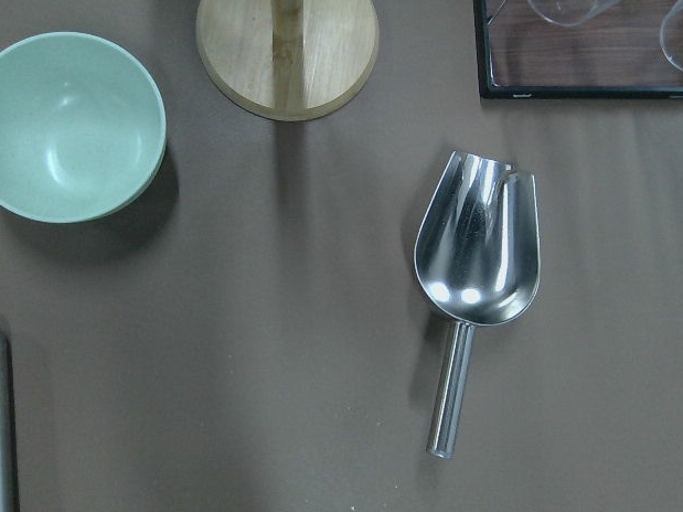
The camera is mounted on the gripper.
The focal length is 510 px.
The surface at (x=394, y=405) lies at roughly 40.1 centimeters from the camera.
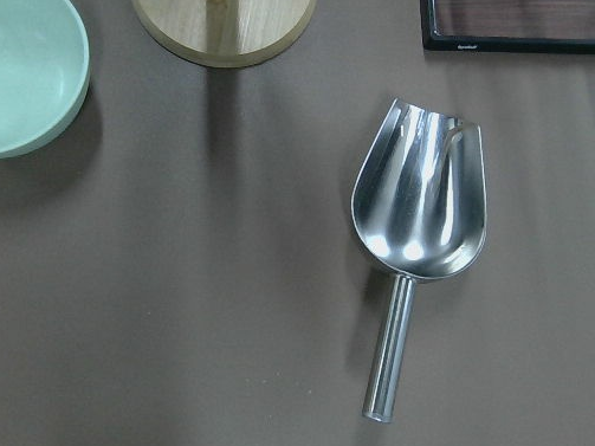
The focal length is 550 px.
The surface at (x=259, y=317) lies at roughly 39.3 centimeters from the camera.
